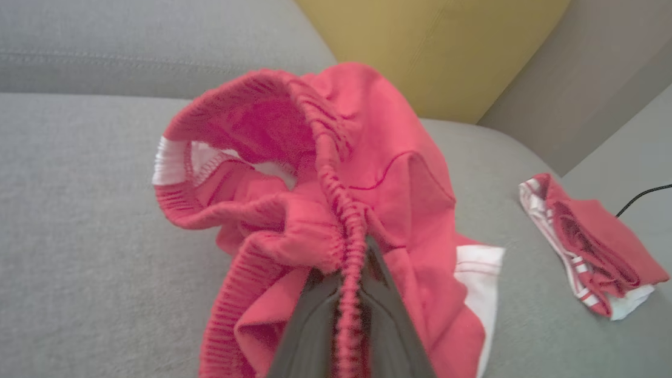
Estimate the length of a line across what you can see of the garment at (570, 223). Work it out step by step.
Physical span ≈ 18.7 cm
Edges: (532, 178), (638, 305)
Apparent span = √((638 − 532)² + (305 − 178)²) = 165 px
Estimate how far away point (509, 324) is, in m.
0.227
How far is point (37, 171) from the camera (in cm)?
16.9
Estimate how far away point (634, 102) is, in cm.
58.5
